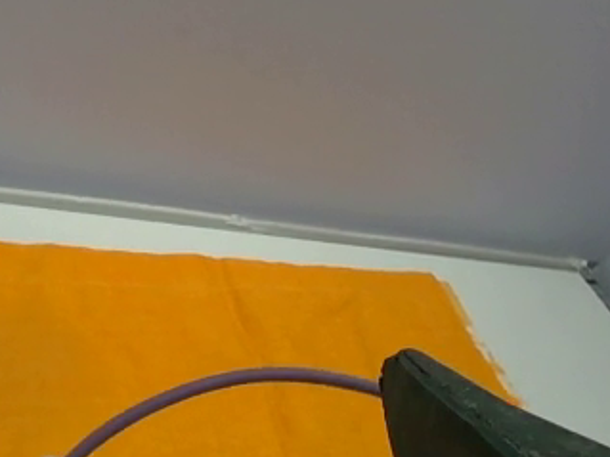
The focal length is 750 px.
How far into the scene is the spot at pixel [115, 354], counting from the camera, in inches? 23.5 inches.
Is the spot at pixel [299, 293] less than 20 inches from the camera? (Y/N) N
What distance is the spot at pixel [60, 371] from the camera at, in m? About 0.558 metres.
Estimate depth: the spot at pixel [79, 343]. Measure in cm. Maybe 59.0 centimetres.
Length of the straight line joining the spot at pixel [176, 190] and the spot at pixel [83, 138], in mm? approx 120 millimetres
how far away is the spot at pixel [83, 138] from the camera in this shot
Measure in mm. 720 millimetres from the camera.
